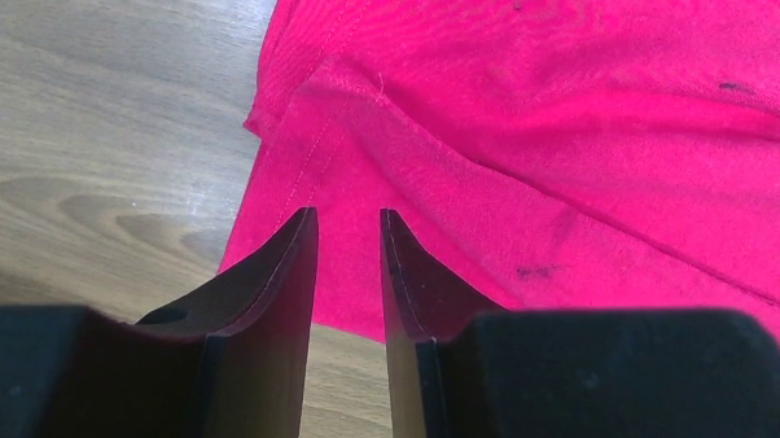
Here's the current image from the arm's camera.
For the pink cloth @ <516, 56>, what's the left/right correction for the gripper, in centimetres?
right by 6.0

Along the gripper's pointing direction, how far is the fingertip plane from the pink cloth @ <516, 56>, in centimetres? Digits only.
6.5

